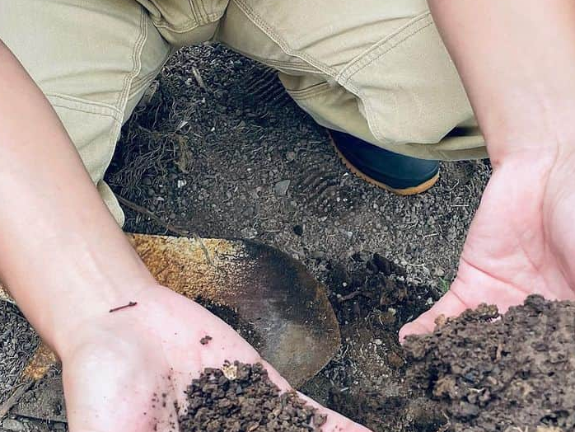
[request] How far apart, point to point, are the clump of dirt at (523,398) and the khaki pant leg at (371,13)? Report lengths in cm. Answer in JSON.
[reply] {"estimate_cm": 27.0}
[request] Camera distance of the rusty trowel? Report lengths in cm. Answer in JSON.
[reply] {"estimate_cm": 72.4}
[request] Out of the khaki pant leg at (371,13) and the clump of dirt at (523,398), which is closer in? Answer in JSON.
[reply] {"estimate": "clump of dirt"}
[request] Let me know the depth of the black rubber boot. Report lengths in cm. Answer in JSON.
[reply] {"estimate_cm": 79.7}
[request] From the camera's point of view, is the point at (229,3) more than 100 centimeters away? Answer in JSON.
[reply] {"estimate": false}
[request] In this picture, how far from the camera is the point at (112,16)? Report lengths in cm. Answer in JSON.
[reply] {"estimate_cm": 67.3}
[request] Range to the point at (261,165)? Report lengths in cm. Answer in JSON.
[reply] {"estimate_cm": 82.6}
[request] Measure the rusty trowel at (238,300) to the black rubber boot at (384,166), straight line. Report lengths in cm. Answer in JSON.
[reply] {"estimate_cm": 15.6}
